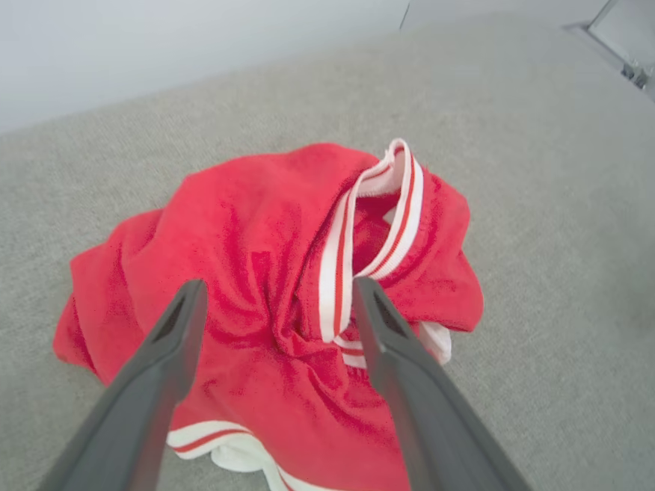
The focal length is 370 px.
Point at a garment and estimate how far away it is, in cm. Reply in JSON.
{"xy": [250, 253], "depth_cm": 17.3}
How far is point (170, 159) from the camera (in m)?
0.291
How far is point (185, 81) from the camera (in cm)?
51.7
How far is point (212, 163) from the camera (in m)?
0.290
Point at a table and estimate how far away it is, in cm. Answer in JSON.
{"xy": [594, 231], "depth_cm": 31.1}
